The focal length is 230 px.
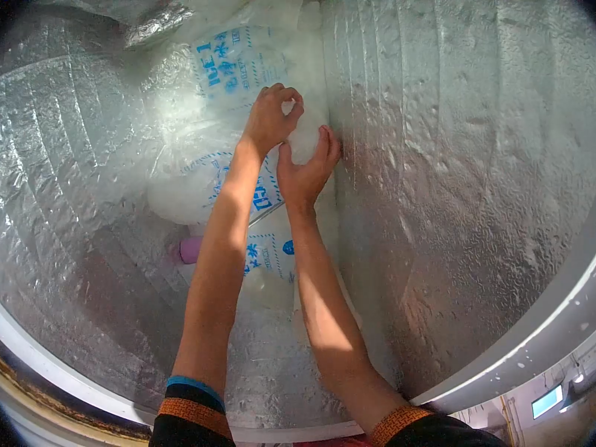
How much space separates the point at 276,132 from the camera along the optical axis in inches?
13.81

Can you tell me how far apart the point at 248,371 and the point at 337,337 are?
33.6cm

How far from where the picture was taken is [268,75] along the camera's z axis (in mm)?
429

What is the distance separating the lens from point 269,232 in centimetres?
57.1

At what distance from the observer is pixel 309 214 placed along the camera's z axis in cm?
38.7

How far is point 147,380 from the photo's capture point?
0.266m

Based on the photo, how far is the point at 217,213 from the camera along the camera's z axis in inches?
11.99

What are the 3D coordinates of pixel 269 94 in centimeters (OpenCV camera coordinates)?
(-5.0, -22.2, 34.9)

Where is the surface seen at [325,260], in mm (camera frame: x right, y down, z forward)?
(44, 59, 358)

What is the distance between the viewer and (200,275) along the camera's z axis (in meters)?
0.285

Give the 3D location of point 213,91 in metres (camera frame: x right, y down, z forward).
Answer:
(-0.199, -0.308, 0.448)

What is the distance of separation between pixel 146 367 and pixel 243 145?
419mm

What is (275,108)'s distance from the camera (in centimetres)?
34.4

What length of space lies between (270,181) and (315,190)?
0.083 meters

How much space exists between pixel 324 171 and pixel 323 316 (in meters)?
0.237

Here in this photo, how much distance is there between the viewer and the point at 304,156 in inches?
14.84
